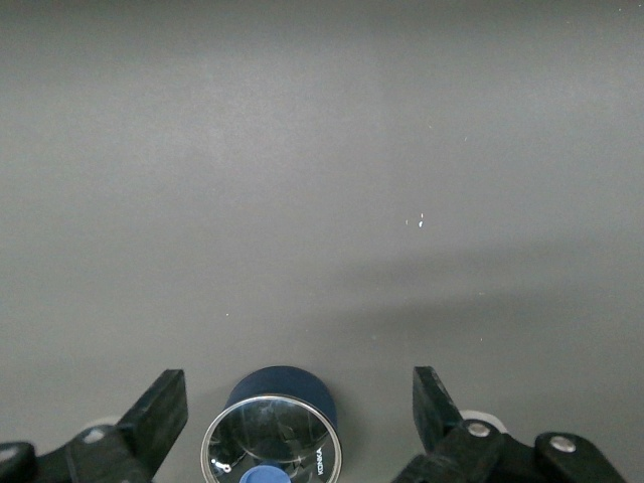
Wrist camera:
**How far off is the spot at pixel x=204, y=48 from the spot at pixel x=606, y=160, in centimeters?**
52.1 centimeters

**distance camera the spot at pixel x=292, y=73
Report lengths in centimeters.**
47.5 centimeters

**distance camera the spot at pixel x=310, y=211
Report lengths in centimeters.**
50.5 centimeters

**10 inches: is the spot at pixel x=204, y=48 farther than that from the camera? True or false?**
true

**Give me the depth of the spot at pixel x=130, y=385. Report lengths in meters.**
0.551 meters

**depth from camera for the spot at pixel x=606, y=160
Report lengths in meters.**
0.491 meters

